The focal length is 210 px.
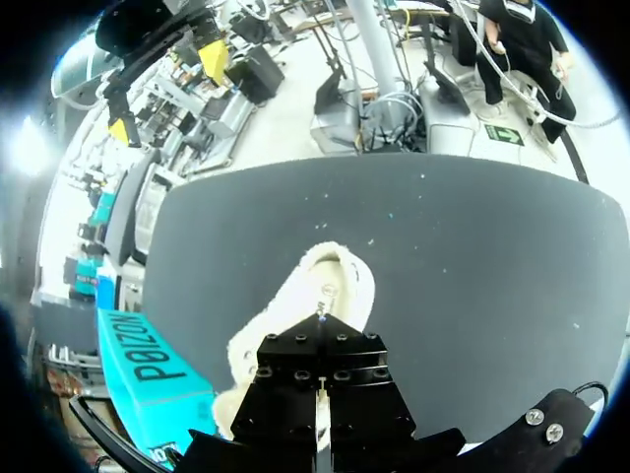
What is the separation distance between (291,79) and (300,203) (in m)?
2.305

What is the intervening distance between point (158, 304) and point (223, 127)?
1.714 metres

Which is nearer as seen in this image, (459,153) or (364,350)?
(364,350)

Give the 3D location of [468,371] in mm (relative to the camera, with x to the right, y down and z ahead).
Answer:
(150, 134, 148)

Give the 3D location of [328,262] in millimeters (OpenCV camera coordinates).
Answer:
(4, 18, 207)

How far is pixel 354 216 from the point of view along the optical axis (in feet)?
0.788

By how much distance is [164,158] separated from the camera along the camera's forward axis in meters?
2.233

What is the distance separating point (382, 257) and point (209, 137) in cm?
238.1

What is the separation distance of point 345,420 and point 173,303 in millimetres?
449

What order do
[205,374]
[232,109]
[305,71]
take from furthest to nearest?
[305,71]
[232,109]
[205,374]

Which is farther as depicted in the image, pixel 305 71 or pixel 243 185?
pixel 305 71

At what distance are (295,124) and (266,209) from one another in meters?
1.448

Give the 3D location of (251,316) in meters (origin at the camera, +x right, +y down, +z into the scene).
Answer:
(-0.100, 0.099, 0.262)

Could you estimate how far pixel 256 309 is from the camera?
0.858ft

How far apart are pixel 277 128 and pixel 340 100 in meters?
0.804

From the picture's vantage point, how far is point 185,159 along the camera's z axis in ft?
6.851

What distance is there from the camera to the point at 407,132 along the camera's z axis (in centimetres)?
86.5

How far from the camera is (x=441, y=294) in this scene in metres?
0.184

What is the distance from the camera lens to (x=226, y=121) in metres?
1.468

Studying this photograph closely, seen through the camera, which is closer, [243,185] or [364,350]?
[364,350]

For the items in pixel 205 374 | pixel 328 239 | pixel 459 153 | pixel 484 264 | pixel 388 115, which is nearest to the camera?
pixel 484 264

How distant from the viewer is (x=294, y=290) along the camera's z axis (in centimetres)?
19.6

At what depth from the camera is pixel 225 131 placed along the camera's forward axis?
1.553 m
